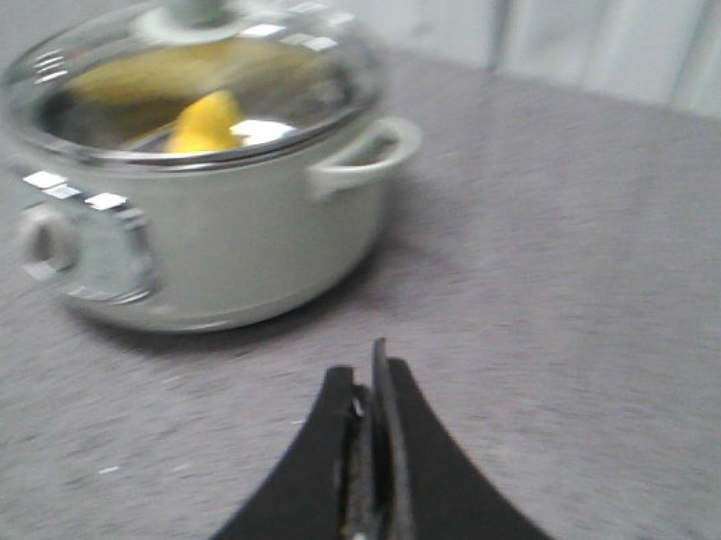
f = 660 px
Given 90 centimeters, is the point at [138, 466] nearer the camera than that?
yes
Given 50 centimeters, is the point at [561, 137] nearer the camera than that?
no
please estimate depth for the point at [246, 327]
about 44.4 centimeters
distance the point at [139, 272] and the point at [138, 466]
about 10.4 centimeters
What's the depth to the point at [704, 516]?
about 34.6 centimeters
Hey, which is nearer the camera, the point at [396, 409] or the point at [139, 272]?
the point at [396, 409]
